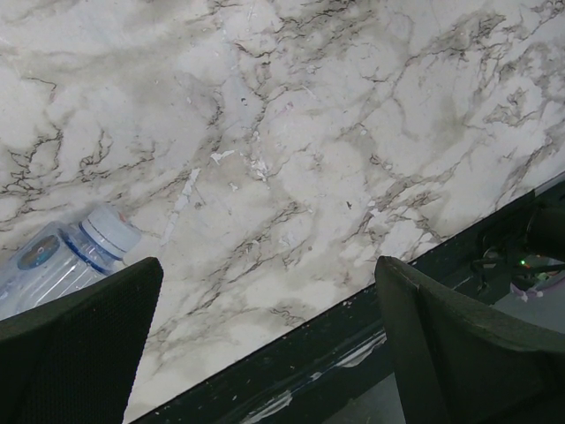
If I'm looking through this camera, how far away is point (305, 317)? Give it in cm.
Point (305, 317) sits about 35.9 cm away.
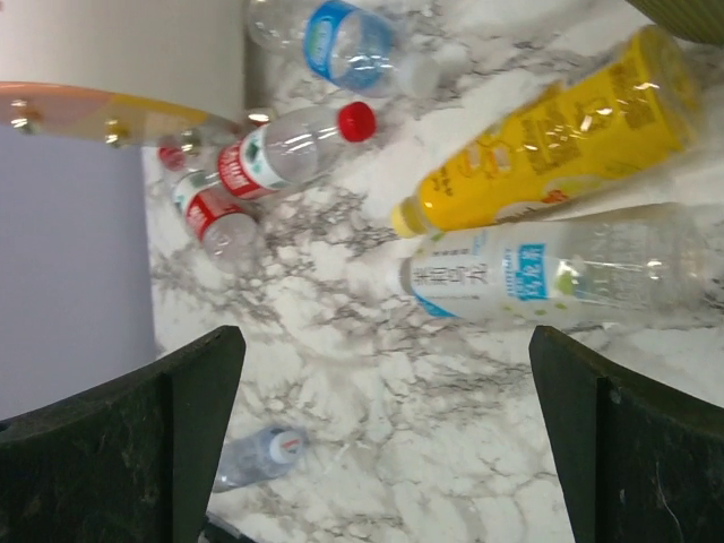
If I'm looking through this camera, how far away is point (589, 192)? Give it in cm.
Point (589, 192) sits about 27.8 cm away.
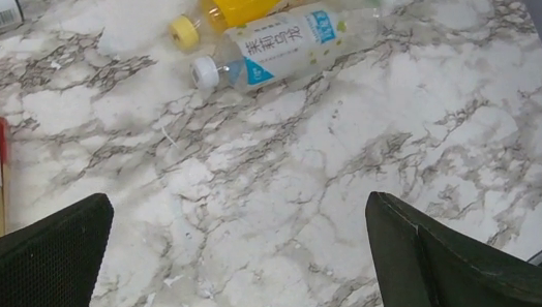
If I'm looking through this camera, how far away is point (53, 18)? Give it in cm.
Point (53, 18) sits about 40.7 cm away.
